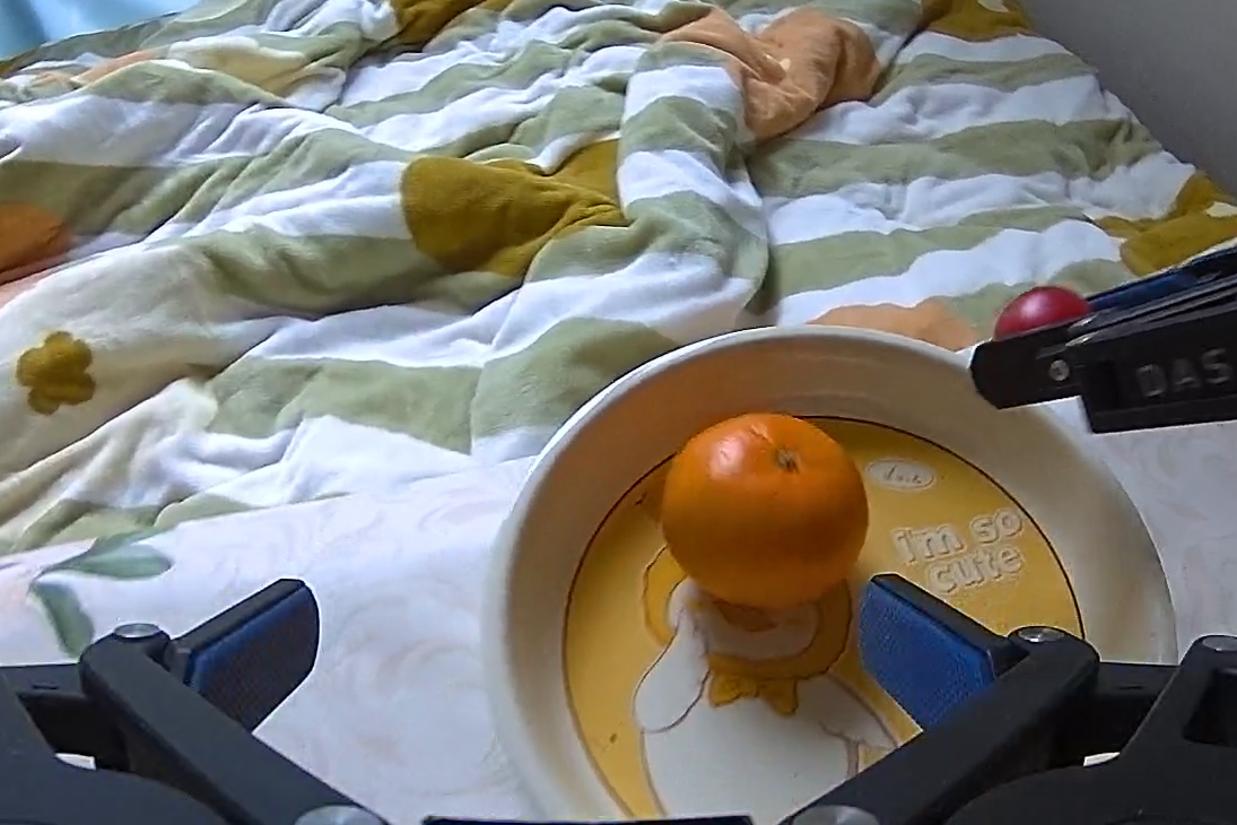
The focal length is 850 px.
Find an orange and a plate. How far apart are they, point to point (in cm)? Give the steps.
Orange: pixel (765, 504), depth ≈ 21.1 cm
Plate: pixel (639, 698), depth ≈ 22.2 cm
Offset in the image plane ≈ 6.4 cm
Depth offset = 22.2 - 21.1 = 1.1 cm
Total distance = √(offset in the image plane² + depth offset²) = √(6.4² + 1.1²) = 6.5 cm
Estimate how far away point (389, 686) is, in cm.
23.3
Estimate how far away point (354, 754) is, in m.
0.218
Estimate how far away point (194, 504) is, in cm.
48.8
